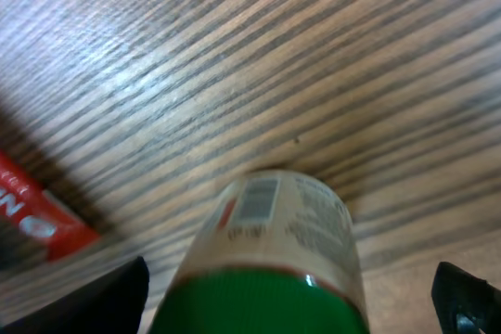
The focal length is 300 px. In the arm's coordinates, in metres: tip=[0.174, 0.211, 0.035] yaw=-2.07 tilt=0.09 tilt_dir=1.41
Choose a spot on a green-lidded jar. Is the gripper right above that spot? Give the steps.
Green-lidded jar: at (267, 278)
Where the gripper would land: (299, 193)
Error right in the picture ≈ -0.003 m
Error up in the picture ≈ 0.016 m (measured parallel to the ground, though from here the point appears below the landing spot)
Picture right, in the arm's axes = (cos(yaw), sin(yaw)) = (cos(-2.07), sin(-2.07)) = (-0.479, -0.878)
Picture up, in the arm's axes = (-sin(yaw), cos(yaw)) = (0.878, -0.479)
Move = error right * picture right + error up * picture up = -0.003 * (-0.479, -0.878) + 0.016 * (0.878, -0.479) = (0.015, -0.005) m
New position = tip + move = (0.174, 0.211) + (0.015, -0.005) = (0.189, 0.206) m
Length of the move = sqrt(0.015^2 + (-0.005)^2) = 0.016 m
Lined up (within 0.02 m)? 0.016 < 0.02, so yes
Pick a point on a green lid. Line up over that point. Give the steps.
Green lid: at (247, 301)
Where the gripper would land: (299, 193)
Error right in the picture ≈ -0.007 m
Error up in the picture ≈ 0.015 m (measured parallel to the ground, though from here the point appears below the landing spot)
Picture right, in the arm's axes = (cos(yaw), sin(yaw)) = (cos(-2.07), sin(-2.07)) = (-0.479, -0.878)
Picture up, in the arm's axes = (-sin(yaw), cos(yaw)) = (0.878, -0.479)
Move = error right * picture right + error up * picture up = -0.007 * (-0.479, -0.878) + 0.015 * (0.878, -0.479) = (0.017, -0.001) m
New position = tip + move = (0.174, 0.211) + (0.017, -0.001) = (0.191, 0.210) m
Length of the move = sqrt(0.017^2 + (-0.001)^2) = 0.017 m
Lined up before the move (within 0.02 m)? 0.017 < 0.02, so yes
